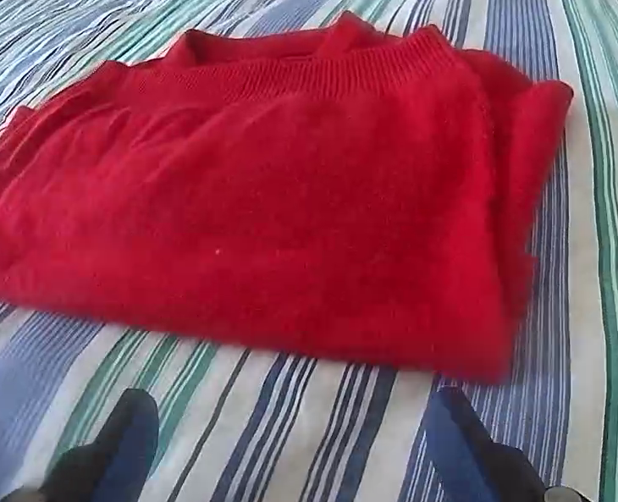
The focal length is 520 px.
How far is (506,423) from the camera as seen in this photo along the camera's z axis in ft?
0.528

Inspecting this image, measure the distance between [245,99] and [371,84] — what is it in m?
0.079

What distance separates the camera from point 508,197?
0.217 metres

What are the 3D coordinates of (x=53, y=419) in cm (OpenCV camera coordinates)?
(-10.4, 6.9, 19.0)

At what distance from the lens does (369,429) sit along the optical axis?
17.0 centimetres

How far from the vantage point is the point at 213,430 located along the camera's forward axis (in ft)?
0.580

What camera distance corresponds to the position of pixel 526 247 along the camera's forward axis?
203 mm

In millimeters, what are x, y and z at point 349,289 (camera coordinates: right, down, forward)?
(16, 15, 206)

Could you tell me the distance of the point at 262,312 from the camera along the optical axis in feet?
0.679

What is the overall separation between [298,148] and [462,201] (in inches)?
3.31

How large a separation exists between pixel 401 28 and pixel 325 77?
0.092m

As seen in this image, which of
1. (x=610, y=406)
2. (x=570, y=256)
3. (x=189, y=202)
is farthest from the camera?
(x=189, y=202)

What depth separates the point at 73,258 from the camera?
241 mm

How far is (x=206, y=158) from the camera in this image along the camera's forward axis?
0.254 m

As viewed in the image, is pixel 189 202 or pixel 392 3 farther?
pixel 392 3

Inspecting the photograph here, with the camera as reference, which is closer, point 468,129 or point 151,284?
point 151,284

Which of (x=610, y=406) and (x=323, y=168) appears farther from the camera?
(x=323, y=168)

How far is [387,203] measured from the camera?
9.12 inches

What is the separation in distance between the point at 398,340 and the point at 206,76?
253mm

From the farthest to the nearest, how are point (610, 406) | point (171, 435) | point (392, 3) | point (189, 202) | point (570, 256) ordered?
point (392, 3)
point (189, 202)
point (570, 256)
point (171, 435)
point (610, 406)

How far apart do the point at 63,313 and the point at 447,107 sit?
222mm

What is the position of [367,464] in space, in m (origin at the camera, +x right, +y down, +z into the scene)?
(0.020, 0.070, 0.162)
